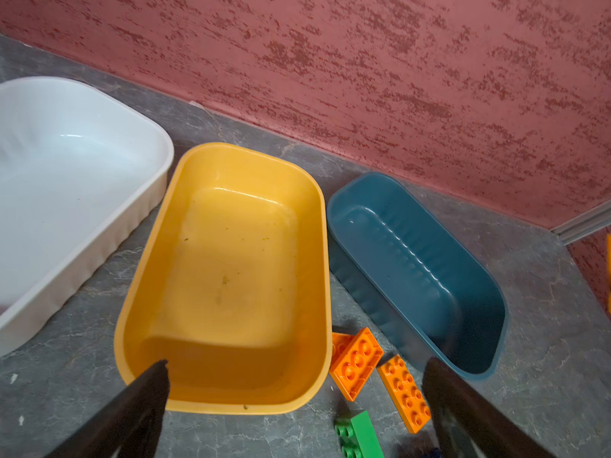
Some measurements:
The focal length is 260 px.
- Of the gripper's left or right sides in the wrist camera view, which one has the stud-up orange brick at pixel <407, 396>?
- right
- Would the stud-up orange brick at pixel <407, 396> be on the left or right hand side of a person looking over the camera's shoulder?
- right
